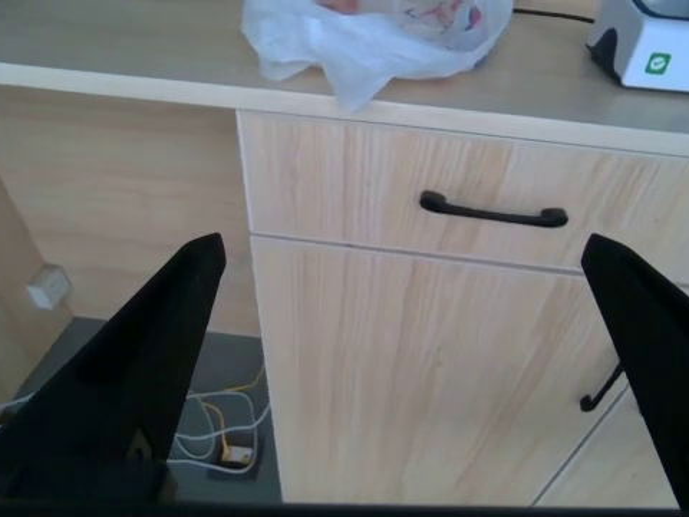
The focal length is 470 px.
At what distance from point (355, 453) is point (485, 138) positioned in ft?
1.881

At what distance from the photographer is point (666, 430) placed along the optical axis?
0.090m

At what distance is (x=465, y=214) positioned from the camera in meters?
0.422

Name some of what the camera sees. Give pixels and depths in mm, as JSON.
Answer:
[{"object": "black handle", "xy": [491, 216], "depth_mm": 419}]

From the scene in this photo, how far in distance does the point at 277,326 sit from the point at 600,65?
1.493 feet

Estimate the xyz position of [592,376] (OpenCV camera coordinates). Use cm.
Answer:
(31.2, 14.9, 57.3)

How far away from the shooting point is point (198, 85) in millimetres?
398

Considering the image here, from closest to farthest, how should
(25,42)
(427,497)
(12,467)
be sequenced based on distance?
(12,467)
(25,42)
(427,497)

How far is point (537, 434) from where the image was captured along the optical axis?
0.669 m

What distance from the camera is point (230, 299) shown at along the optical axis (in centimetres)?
128.4

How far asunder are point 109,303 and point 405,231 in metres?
1.154

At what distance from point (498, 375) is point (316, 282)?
26.7cm

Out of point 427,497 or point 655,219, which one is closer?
point 655,219

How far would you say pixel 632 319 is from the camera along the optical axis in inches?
4.12

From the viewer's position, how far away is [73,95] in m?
0.964

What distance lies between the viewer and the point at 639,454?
66.5 centimetres

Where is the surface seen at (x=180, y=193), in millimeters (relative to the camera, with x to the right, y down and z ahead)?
(-358, -143, 1084)

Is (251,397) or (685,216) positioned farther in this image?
(251,397)
